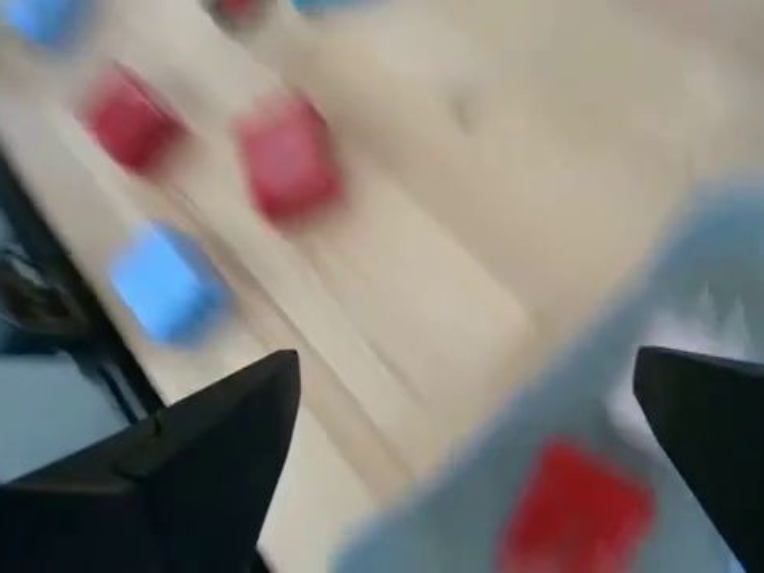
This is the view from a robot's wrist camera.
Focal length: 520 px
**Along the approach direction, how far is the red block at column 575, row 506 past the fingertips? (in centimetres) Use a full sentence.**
Counting only the direction the gripper points, the red block at column 575, row 506 is ahead of the jaw tips by 6.5 centimetres.

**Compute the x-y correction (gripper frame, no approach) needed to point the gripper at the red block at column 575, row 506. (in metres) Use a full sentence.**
In gripper coordinates, pointing the fingers straight at the red block at column 575, row 506 calls for a shift of 0.048 metres right and 0.099 metres down.

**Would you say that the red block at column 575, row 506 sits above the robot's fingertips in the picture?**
No.

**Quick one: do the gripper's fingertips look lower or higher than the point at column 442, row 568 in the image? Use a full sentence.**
In the image, the gripper's fingertips appear higher than the point at column 442, row 568.

